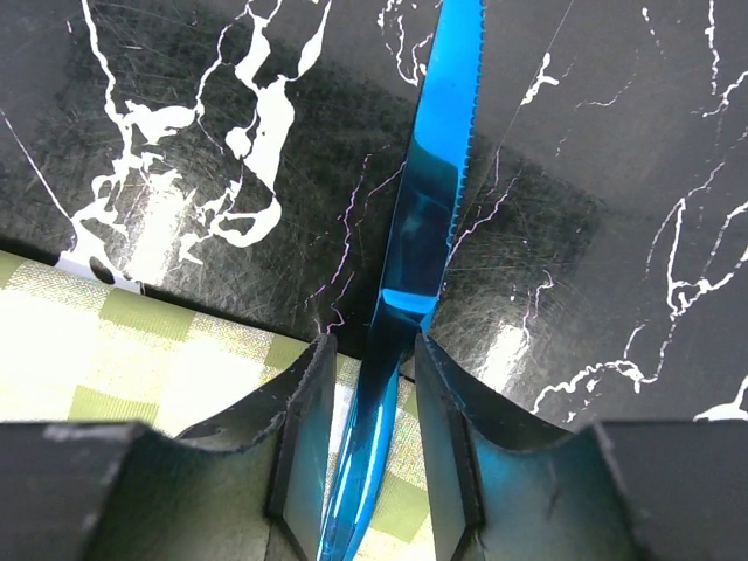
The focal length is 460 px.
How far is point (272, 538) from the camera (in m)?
0.068
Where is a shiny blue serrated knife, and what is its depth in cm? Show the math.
Pixel: (422, 233)
Edge pixels: (382, 276), (439, 289)
Apparent size = √((439 - 382)² + (289 - 276)²) = 58 px
Physical size ≈ 1.9 cm
Depth = focal length · physical size / apparent size = 460 · 1.9 / 58 = 15.1 cm
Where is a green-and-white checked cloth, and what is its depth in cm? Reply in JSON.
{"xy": [91, 351], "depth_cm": 13.6}
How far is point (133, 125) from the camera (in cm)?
13.3
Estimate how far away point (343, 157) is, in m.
0.140
